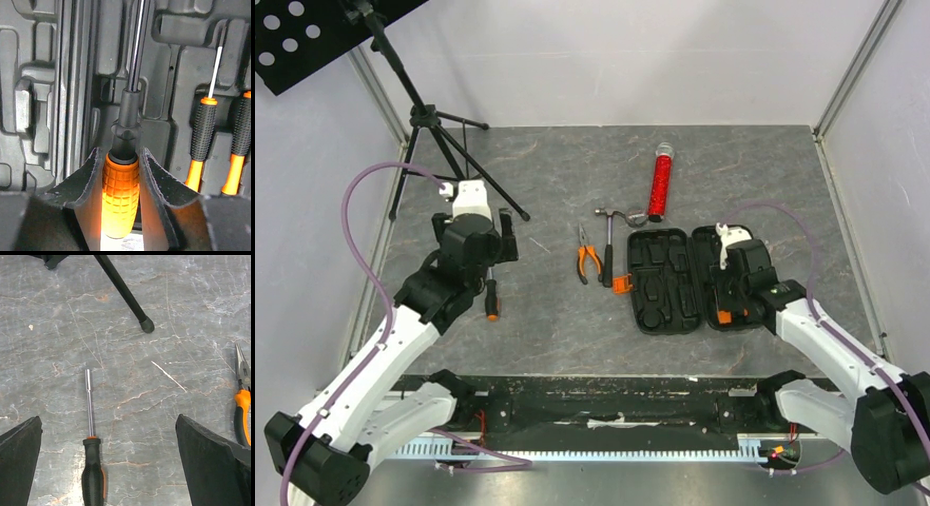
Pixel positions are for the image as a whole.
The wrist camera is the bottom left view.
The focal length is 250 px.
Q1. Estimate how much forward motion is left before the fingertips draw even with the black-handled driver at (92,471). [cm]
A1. About 4.1 cm

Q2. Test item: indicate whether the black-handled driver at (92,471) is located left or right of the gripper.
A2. Left

